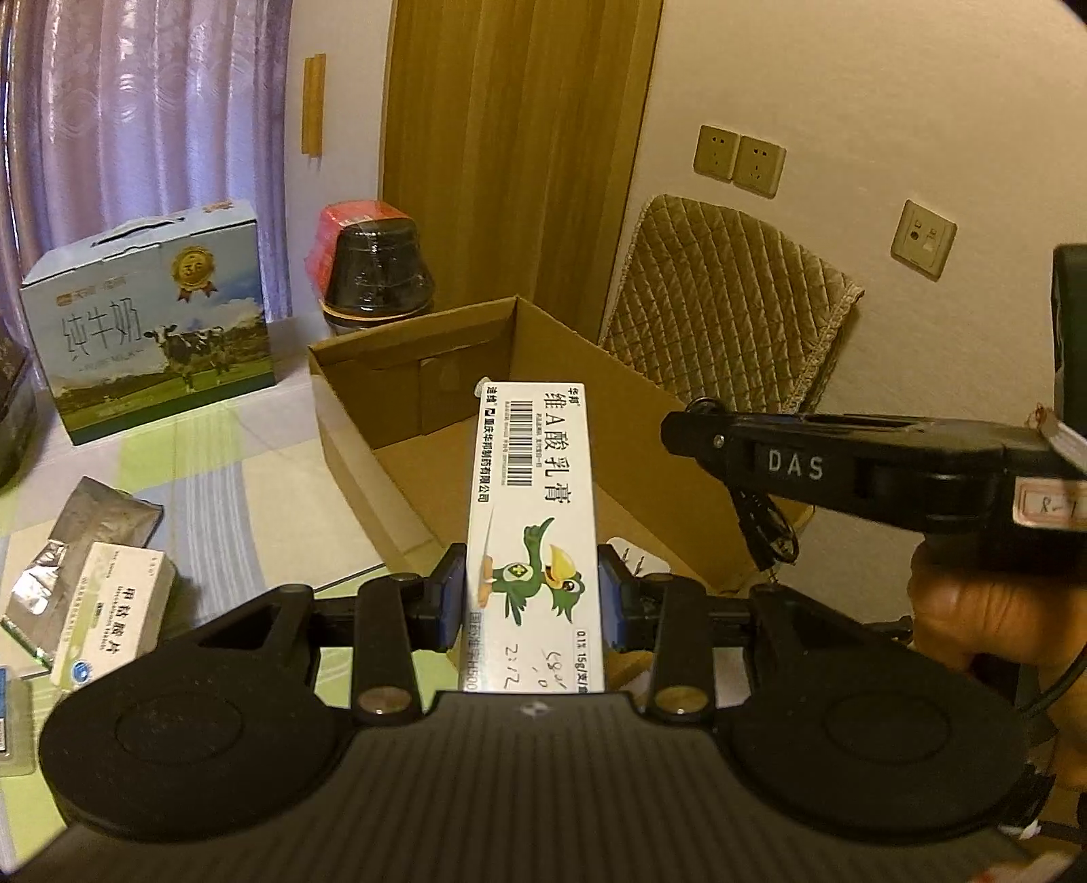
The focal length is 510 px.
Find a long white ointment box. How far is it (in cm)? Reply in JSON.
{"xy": [534, 515], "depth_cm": 15.1}
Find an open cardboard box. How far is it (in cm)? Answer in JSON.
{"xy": [422, 380], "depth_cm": 45.8}
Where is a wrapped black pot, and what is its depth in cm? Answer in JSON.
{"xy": [378, 271], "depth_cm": 48.8}
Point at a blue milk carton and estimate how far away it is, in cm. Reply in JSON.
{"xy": [149, 318], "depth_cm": 39.5}
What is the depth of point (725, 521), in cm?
36.4
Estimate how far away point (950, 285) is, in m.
0.502
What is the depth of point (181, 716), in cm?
4.7
